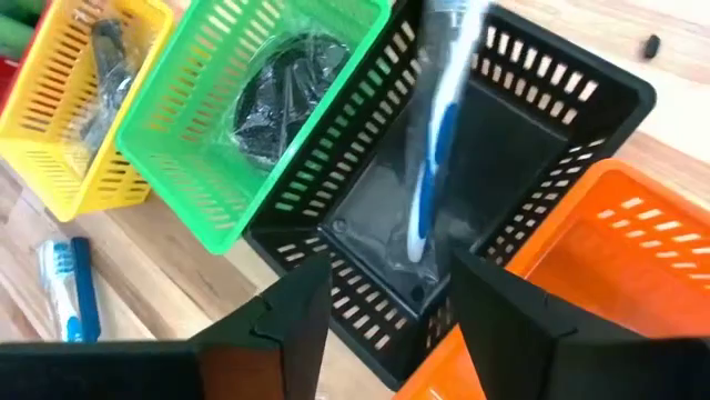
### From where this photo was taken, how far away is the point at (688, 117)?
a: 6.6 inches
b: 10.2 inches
a: 6.6 inches

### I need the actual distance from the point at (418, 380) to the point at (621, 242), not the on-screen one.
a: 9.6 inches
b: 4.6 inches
b: 4.6 inches

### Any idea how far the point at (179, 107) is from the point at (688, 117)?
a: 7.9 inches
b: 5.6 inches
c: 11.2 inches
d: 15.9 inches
c: 11.2 inches

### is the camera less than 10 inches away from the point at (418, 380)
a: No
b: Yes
b: Yes

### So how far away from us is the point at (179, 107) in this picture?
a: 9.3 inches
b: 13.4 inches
a: 9.3 inches

